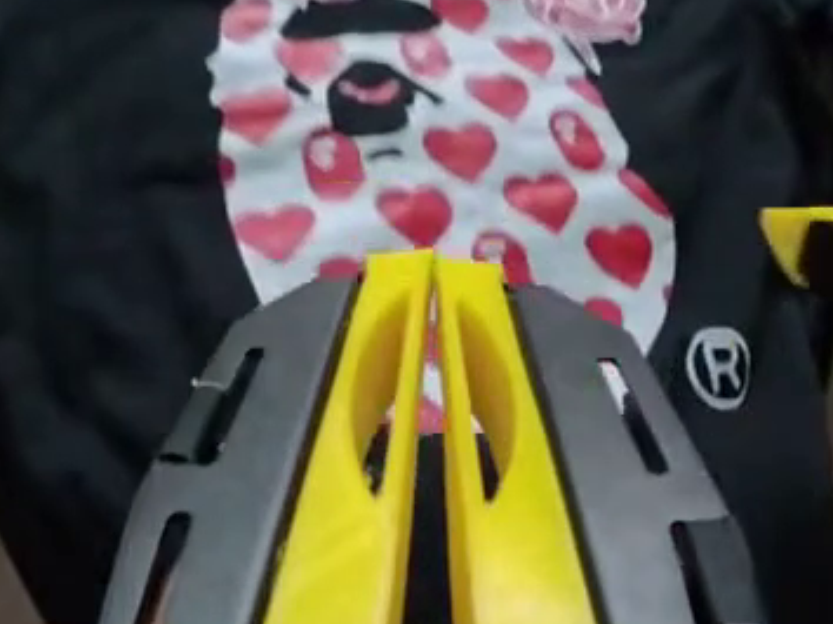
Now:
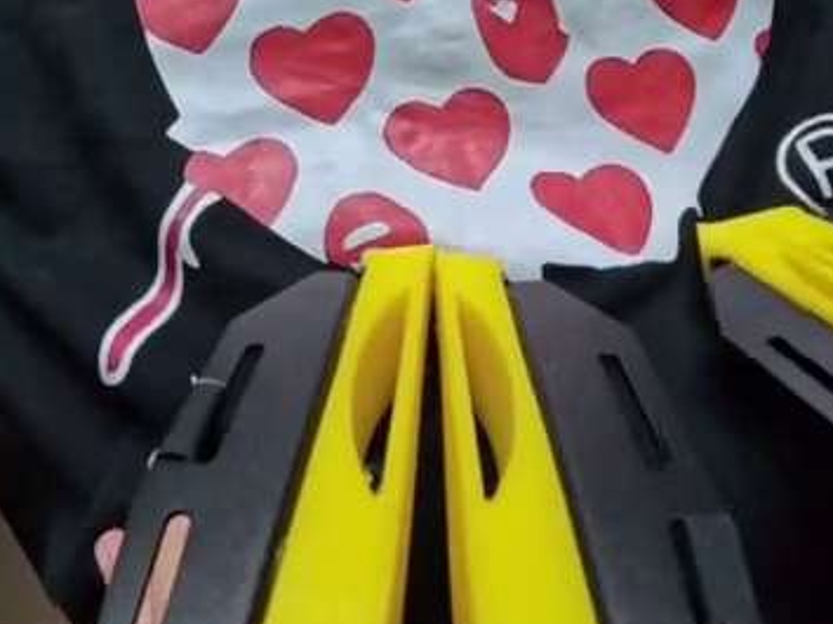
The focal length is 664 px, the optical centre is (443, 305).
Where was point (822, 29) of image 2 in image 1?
[711, 283]
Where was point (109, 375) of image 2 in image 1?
hidden
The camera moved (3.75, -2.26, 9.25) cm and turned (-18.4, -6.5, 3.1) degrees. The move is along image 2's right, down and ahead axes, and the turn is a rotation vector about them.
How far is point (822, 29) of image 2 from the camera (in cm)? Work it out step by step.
Match in image 1: (711, 283)
Lens distortion: too large to triangulate
Depth by eye ≈ 23.5 cm
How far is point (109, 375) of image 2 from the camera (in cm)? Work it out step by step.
Match in image 1: hidden, so can't triangulate
Depth by eye ≈ 18.8 cm
